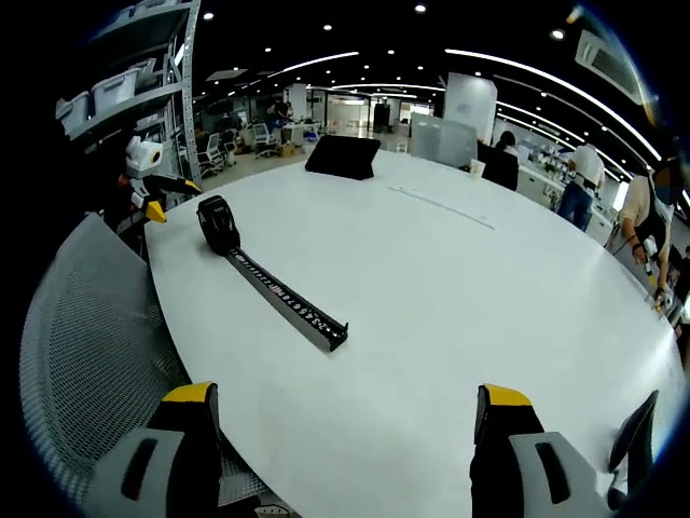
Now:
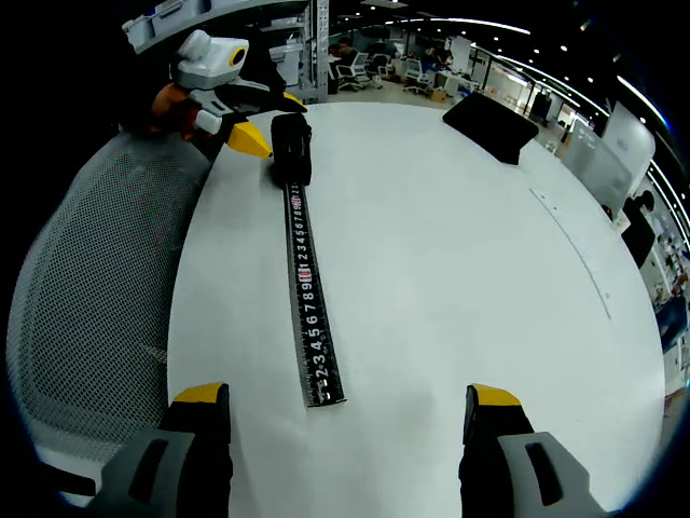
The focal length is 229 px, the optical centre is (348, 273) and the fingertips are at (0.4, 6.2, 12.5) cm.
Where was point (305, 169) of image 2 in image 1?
[235, 239]
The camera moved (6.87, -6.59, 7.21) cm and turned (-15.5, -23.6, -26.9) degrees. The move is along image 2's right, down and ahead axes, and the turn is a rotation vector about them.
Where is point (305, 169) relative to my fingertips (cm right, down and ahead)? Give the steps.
In image 1: (235, 239)
Lens distortion: too large to triangulate
Depth ≈ 25.0 cm
Right of the camera ≈ -5.2 cm
Down from the camera ≈ -12.4 cm
From the fingertips = (right, down, depth) - fingertips = (-5.2, -12.4, 25.0) - (0.4, 6.2, 12.5) = (-5.6, -18.6, 12.5) cm
Between the fingers? no
